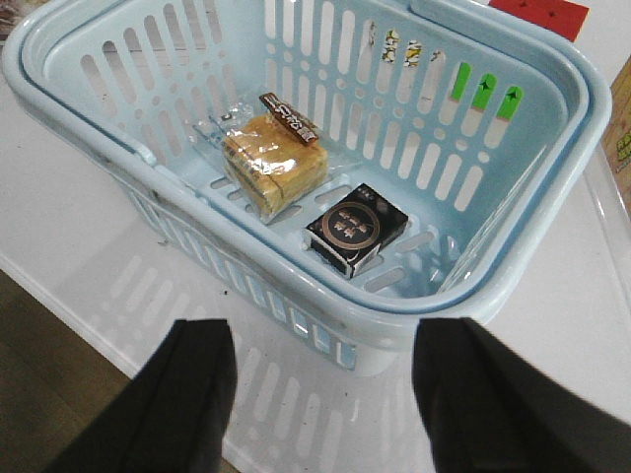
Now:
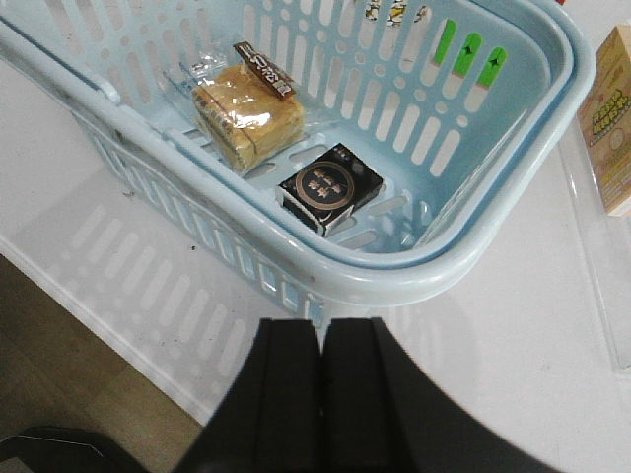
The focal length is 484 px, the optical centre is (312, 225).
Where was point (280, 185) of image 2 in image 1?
[307, 228]
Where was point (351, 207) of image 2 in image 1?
[378, 246]
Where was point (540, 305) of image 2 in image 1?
[578, 338]
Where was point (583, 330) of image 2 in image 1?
[624, 362]
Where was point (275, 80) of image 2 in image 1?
[299, 127]
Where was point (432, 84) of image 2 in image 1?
[450, 123]
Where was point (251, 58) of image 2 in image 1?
[276, 108]
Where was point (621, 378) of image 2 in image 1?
out of view
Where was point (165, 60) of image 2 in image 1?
[194, 115]
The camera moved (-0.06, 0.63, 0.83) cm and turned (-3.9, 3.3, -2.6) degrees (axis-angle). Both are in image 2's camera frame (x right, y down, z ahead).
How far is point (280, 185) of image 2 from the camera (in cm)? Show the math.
Match in image 1: (307, 228)
Lens distortion: small
With the camera's turn undone = (307, 228) rotated by (3.9, -3.3, 2.6) degrees = (280, 194)
Parallax in y = 194 - 185 = 9 px, too small to triangulate
Depth by eye ≈ 39.3 cm
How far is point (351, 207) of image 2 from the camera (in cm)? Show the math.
Match in image 1: (378, 246)
Lens distortion: small
With the camera's turn undone = (378, 246) rotated by (3.9, -3.3, 2.6) degrees = (349, 215)
Parallax in y = 215 - 207 = 8 px, too small to triangulate
Depth by eye ≈ 38.9 cm
